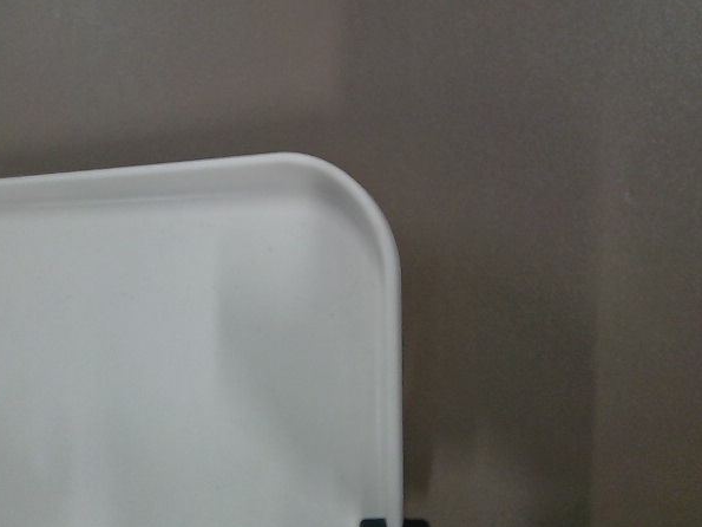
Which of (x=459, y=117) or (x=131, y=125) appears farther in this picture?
(x=131, y=125)

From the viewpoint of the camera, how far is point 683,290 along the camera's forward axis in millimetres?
149

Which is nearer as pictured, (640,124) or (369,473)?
(640,124)

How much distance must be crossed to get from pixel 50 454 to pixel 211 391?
0.082 m

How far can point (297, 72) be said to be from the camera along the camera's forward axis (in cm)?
19.6

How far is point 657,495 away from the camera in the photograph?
15.2 centimetres

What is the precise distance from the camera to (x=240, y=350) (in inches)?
7.77

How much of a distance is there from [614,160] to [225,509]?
0.173m

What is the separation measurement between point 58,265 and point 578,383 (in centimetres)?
20.2

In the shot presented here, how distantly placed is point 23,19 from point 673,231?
0.285 m

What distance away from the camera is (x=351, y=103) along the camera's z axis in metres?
0.187

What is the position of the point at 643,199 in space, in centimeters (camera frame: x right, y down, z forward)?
(8.2, -1.8, 15.3)

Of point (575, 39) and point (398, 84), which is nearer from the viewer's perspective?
point (575, 39)

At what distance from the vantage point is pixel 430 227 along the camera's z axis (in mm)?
176

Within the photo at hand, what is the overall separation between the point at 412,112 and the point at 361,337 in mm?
76

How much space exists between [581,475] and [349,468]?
7.1 centimetres

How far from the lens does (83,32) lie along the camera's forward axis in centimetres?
23.8

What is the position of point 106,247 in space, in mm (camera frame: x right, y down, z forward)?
(-98, -6, 219)

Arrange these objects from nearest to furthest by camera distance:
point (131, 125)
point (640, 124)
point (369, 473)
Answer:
1. point (640, 124)
2. point (369, 473)
3. point (131, 125)

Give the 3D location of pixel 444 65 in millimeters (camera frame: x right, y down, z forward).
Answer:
(30, -64, 175)

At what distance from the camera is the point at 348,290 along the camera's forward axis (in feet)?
0.600

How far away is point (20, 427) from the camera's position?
0.230m

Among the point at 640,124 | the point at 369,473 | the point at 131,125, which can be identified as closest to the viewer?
the point at 640,124
